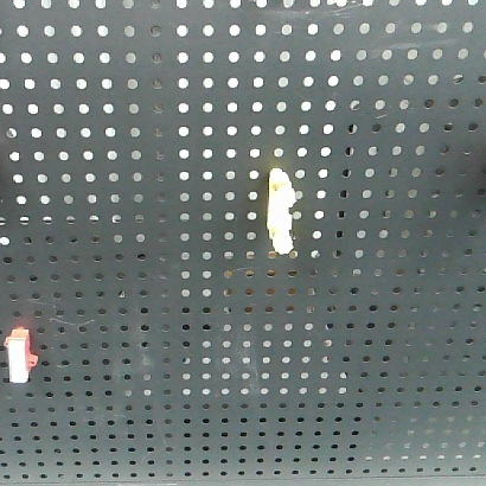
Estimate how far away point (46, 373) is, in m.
0.468
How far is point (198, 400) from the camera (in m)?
0.483
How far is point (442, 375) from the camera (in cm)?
47.4
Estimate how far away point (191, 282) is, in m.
0.432
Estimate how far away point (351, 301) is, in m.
0.440
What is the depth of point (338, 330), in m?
0.452
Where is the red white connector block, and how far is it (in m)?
(21, 358), 0.438 m
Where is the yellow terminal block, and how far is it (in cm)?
(280, 219), 36.7 cm
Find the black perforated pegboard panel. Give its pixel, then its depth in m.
(93, 216), 0.405 m
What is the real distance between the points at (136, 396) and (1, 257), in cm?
16.0
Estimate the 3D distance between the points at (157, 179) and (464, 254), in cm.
23.2
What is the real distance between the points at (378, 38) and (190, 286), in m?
0.211
